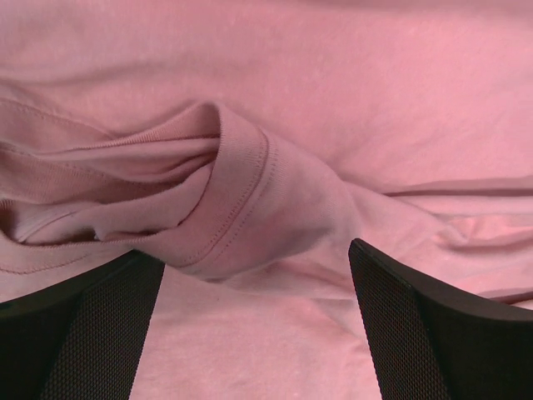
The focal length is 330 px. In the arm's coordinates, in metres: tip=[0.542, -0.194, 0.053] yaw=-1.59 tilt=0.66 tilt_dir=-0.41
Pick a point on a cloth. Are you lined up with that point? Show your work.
Cloth: at (228, 139)
Spot straight below the gripper: (253, 243)
Gap right in the picture: about -0.010 m
Gap up in the picture: about 0.048 m
Picture right, in the arm's axes = (cos(yaw), sin(yaw)) = (cos(-1.59), sin(-1.59)) = (-0.019, -1.000)
Picture up, in the arm's axes = (-sin(yaw), cos(yaw)) = (1.000, -0.019)
Move = gap right * picture right + gap up * picture up = -0.010 * (-0.019, -1.000) + 0.048 * (1.000, -0.019) = (0.048, 0.009) m
Target = tip + move = (0.542, -0.194) + (0.048, 0.009) = (0.590, -0.185) m
Distance to move = sqrt(0.048^2 + 0.009^2) = 0.049 m
Lined up (within 0.02 m)? 0.049 >= 0.02, so no
